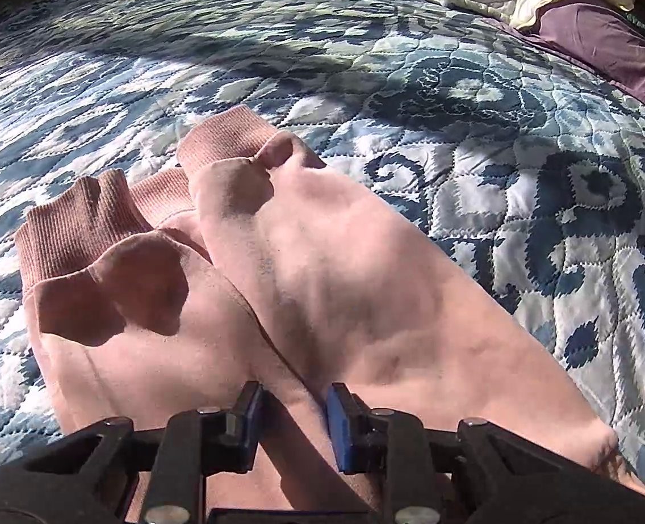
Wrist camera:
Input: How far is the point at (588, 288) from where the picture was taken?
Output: 0.215 m
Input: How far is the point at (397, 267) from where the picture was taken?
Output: 0.193 m
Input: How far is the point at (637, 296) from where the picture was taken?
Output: 0.214 m
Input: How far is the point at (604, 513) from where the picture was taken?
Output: 0.050 m
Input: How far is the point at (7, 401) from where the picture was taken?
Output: 0.147 m
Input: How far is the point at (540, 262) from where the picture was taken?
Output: 0.226 m
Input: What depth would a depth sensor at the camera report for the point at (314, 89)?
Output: 0.341 m
